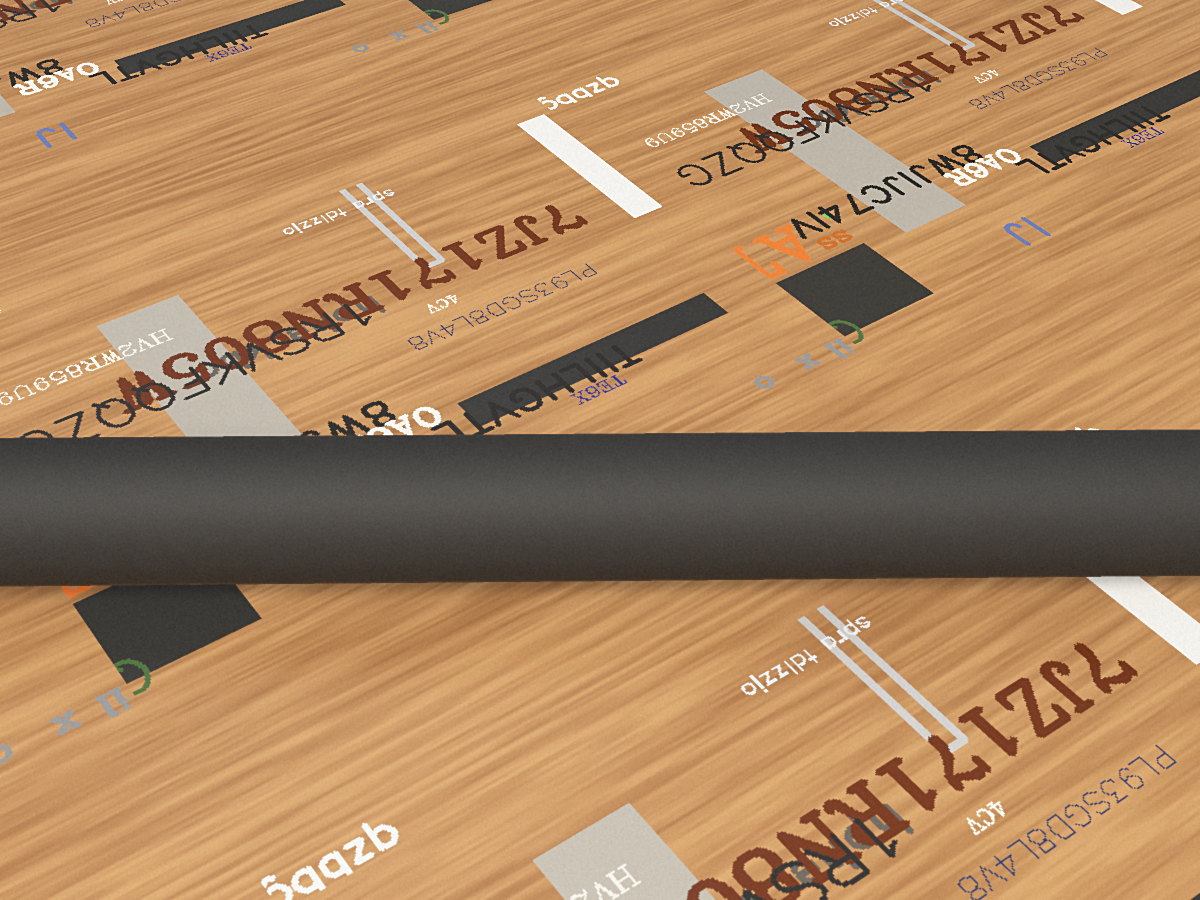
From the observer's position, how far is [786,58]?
434mm

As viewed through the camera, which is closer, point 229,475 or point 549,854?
point 549,854

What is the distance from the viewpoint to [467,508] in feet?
0.941

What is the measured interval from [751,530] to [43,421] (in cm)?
13.8

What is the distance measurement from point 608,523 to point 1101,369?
0.386 feet

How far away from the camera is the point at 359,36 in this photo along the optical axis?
440 millimetres

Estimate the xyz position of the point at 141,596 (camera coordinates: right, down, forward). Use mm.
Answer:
(-78, 25, 301)

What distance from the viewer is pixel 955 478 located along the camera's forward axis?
0.949 ft

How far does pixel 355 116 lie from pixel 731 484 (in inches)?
6.67

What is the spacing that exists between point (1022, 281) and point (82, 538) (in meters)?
0.196

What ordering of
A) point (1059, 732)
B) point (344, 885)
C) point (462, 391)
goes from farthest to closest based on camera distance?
point (462, 391)
point (1059, 732)
point (344, 885)

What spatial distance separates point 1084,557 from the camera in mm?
292

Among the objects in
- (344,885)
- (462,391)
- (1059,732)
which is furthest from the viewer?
(462,391)

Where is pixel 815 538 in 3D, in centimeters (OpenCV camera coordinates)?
(3.5, 1.4, 28.9)

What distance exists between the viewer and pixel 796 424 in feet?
1.100

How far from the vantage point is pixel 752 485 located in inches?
11.35

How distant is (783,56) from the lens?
1.427ft

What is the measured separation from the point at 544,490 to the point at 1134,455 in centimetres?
9.7

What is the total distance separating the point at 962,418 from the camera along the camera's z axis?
0.337m

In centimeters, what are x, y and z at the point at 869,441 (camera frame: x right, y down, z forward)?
(4.5, -0.1, 29.4)

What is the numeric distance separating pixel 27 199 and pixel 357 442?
0.137 meters

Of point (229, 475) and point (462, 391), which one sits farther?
point (462, 391)
